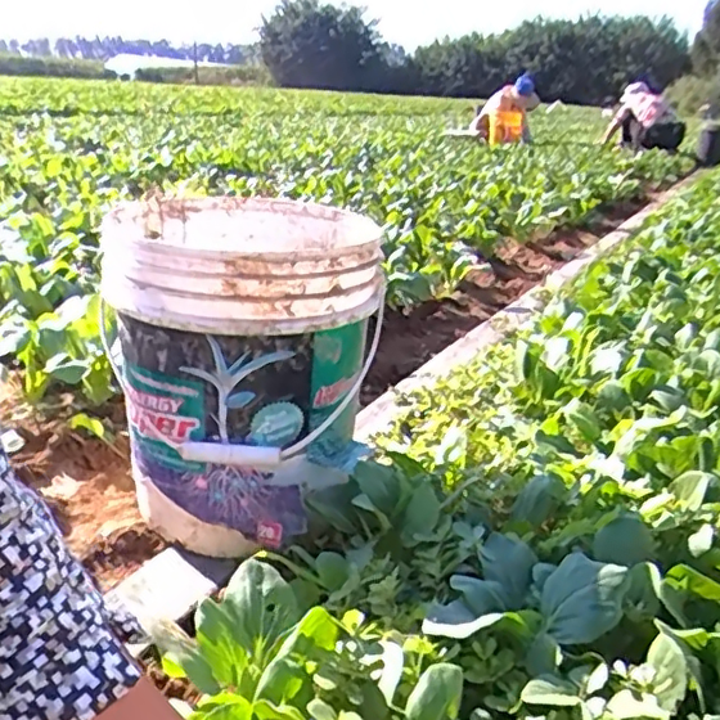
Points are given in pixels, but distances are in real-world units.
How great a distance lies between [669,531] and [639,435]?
0.713 ft

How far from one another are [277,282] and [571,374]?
23.61 inches

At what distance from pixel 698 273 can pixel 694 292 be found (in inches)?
4.78

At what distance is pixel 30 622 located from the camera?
1.011 ft

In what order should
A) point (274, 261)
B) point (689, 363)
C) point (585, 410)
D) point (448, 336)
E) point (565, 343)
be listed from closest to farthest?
point (274, 261) < point (585, 410) < point (689, 363) < point (565, 343) < point (448, 336)

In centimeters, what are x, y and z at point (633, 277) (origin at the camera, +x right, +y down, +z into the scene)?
(61.8, -18.8, 162.2)

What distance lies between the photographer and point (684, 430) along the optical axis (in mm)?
875

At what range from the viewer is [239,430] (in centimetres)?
76.3

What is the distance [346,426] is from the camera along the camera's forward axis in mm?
844

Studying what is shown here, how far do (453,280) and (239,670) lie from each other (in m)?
1.425

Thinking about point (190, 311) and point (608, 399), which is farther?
point (608, 399)

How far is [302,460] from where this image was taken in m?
0.802

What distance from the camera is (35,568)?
0.320 m

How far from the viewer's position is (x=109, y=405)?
1.112 m

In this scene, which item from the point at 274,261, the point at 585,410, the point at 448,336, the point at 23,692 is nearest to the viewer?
the point at 23,692

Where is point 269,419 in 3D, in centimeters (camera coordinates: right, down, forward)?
(-9.6, 6.4, 76.3)

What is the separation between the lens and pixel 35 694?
303mm

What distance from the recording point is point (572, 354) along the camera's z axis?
1.193m

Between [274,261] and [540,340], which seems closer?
[274,261]

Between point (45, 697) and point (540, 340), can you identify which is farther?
point (540, 340)

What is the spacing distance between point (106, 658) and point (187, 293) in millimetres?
433

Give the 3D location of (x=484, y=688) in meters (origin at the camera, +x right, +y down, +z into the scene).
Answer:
(0.091, 0.240, 0.523)

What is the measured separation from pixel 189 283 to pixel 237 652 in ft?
1.117
